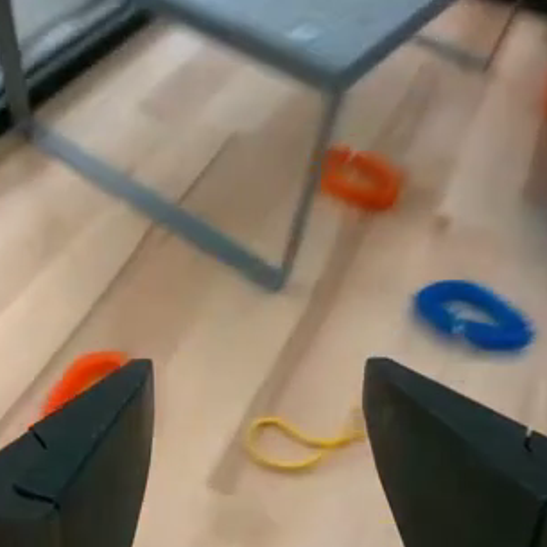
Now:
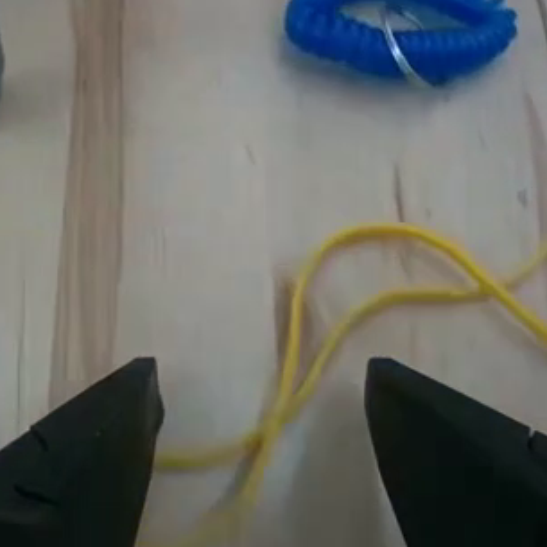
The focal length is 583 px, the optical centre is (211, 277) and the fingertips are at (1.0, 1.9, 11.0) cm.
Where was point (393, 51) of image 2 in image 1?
[457, 325]
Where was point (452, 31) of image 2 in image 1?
[494, 327]
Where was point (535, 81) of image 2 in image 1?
[539, 374]
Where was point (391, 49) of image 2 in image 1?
[457, 324]
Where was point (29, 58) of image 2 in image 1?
[302, 272]
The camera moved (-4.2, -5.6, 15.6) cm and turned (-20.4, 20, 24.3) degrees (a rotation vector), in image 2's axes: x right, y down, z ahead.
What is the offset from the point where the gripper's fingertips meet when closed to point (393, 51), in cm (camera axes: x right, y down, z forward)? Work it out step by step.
Match in image 1: (457, 325)
Lens distortion: small
Corrected for the turn = (457, 325) rotated by (20.4, -20, -24.3) degrees = (206, 59)
Parallax in x = 206 - 393 = -187 px
Pixels from centre = 206 - 211 = -5 px
Depth = (focal length × move right - pixels from centre × move ahead) / parallax = (583 × (-4.2) - (-5) × 15.6) / (-187) = (-2448.6 - (-78)) / (-187) = -2370.6 / (-187) = 12.7 cm
Right of the camera = (x - centre x) × depth / focal length = (393 - 211) × 12.7 / 583 = 4.0 cm
Down from the camera = (y - centre y) × depth / focal length = (51 - 277) × 12.7 / 583 = -4.9 cm
From the fingertips = (right, down, depth) - fingertips = (4.0, -4.9, 12.7) - (1.0, 1.9, 11.0) = (3.0, -6.8, 1.7) cm
If I closed now, would that point be between the fingertips? no
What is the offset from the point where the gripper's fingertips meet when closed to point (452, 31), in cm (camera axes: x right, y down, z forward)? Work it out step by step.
Match in image 1: (494, 327)
Lens distortion: small
Corrected for the turn = (494, 327) rotated by (20.4, -20, -24.3) degrees = (237, 48)
Parallax in x = 237 - 452 = -215 px
Pixels from centre = 237 - 211 = 26 px
Depth = (focal length × move right - pixels from centre × move ahead) / parallax = (583 × (-4.2) - 26 × 15.6) / (-215) = (-2448.6 - 405.6) / (-215) = -2854.2 / (-215) = 13.3 cm
Right of the camera = (x - centre x) × depth / focal length = (452 - 211) × 13.3 / 583 = 5.5 cm
Down from the camera = (y - centre y) × depth / focal length = (31 - 277) × 13.3 / 583 = -5.6 cm
From the fingertips = (right, down, depth) - fingertips = (5.5, -5.6, 13.3) - (1.0, 1.9, 11.0) = (4.5, -7.5, 2.3) cm
If I closed now, would that point be between the fingertips? no
